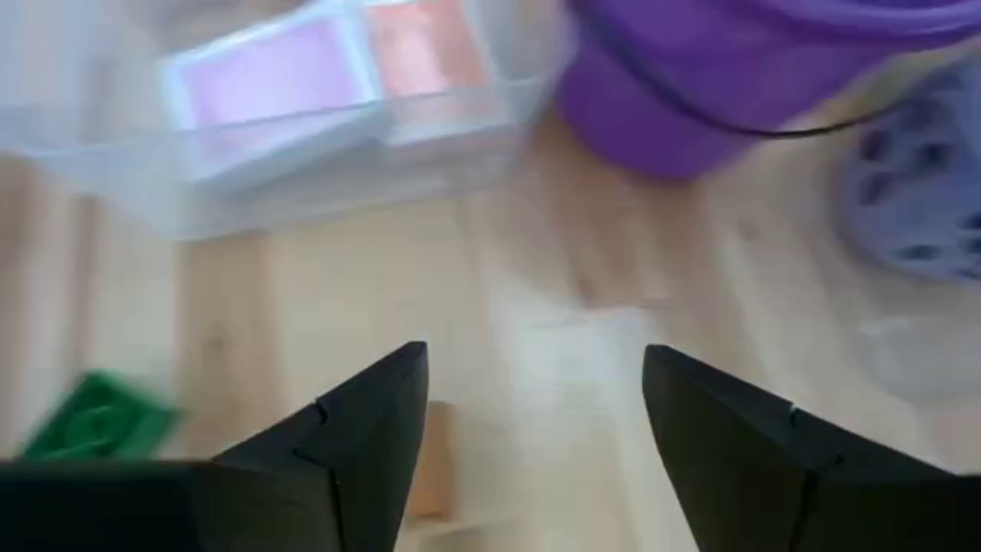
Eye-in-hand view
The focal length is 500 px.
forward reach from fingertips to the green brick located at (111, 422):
5.5 cm.
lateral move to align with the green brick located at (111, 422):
Left: 14.9 cm.
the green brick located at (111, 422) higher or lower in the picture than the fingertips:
Lower.
